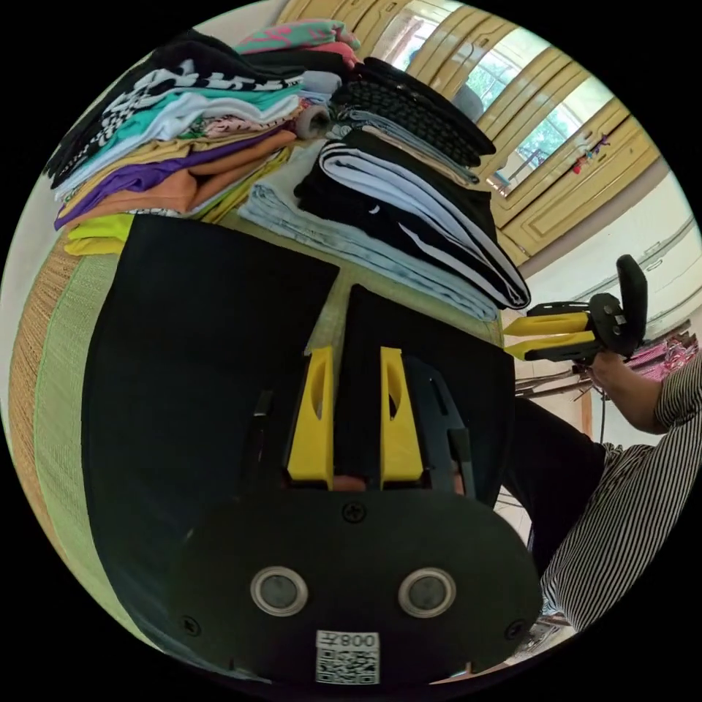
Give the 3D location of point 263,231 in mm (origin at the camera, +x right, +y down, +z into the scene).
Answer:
(-125, -174, 238)

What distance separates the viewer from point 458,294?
28.3cm

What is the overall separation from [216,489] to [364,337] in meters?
0.23

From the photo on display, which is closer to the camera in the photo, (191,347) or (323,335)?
(191,347)

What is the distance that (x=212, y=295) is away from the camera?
7.17 inches

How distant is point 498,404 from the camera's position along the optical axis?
27.4 cm

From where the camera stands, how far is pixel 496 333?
317mm

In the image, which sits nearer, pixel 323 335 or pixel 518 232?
pixel 323 335

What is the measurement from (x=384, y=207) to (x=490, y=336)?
0.888 ft

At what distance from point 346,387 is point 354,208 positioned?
0.20m

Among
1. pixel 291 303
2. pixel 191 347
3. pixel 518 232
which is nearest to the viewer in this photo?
pixel 191 347

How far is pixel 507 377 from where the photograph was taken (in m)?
0.29

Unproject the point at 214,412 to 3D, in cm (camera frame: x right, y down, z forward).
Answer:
(-13.1, 5.3, 16.4)

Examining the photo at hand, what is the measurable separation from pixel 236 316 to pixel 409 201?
213mm

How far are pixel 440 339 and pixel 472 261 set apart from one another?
11.6 cm

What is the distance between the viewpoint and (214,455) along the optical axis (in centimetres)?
15.5

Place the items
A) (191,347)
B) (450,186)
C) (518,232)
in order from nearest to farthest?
(191,347), (450,186), (518,232)

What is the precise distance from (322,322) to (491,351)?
27.3 cm

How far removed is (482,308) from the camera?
29.2cm

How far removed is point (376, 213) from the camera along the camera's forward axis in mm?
200

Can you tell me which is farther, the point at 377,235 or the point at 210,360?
the point at 377,235

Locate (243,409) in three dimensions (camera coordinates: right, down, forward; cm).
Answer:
(-10.5, 5.0, 17.5)

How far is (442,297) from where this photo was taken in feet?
0.95
